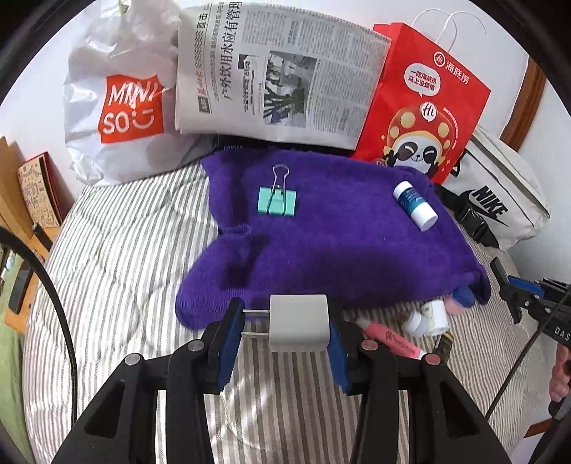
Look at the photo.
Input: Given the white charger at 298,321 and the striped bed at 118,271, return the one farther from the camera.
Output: The striped bed
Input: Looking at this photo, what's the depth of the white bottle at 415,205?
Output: 26.9 centimeters
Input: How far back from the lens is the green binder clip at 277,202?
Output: 24.0 centimeters
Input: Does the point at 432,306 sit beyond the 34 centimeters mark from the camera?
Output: No
